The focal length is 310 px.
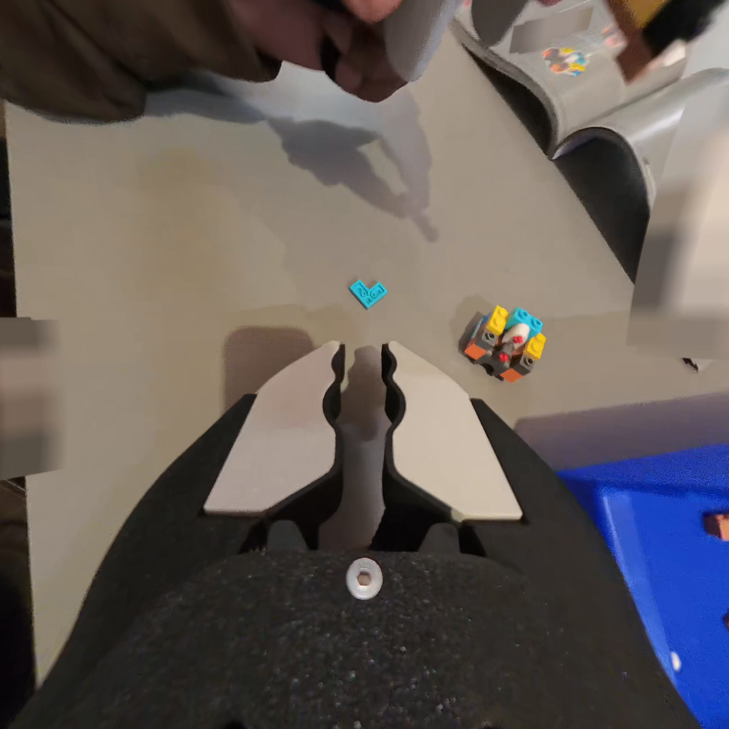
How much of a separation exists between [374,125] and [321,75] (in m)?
0.049

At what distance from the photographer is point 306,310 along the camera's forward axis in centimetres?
17.5

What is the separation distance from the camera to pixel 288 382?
0.101 m

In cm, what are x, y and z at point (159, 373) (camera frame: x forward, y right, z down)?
(16.0, -10.7, 0.4)

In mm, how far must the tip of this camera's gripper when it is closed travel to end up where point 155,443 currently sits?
116

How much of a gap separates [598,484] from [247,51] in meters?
0.251

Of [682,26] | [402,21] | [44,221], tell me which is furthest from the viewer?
[44,221]

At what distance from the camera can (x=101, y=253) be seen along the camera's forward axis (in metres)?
0.167

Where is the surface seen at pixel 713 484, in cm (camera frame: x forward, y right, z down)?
(9.9, 11.3, 3.9)

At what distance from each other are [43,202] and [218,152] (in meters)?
0.098

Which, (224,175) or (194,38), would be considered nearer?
(194,38)

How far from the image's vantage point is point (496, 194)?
0.665 feet

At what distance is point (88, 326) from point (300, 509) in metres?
0.167

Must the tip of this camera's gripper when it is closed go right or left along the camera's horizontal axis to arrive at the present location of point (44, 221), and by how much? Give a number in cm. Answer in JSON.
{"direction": "left", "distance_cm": 17.3}

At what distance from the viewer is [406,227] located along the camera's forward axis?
0.191 metres

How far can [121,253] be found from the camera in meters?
0.168

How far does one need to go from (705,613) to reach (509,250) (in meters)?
0.231

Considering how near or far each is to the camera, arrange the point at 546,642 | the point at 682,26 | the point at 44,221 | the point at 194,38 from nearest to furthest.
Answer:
the point at 546,642
the point at 682,26
the point at 194,38
the point at 44,221

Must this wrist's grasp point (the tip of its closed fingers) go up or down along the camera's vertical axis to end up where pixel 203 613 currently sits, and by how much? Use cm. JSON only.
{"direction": "down", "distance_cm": 4.5}

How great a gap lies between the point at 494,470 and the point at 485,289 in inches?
5.68

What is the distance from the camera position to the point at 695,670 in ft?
0.531

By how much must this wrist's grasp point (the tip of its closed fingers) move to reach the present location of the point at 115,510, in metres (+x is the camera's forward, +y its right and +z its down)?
(0.002, -0.119, 0.078)

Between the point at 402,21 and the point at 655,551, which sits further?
the point at 655,551

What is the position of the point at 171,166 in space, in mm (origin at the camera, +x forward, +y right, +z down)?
(180, -113, -117)

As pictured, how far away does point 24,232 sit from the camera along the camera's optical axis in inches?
6.44

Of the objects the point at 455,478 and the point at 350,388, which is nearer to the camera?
the point at 455,478

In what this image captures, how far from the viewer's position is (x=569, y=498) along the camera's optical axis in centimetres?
6.8
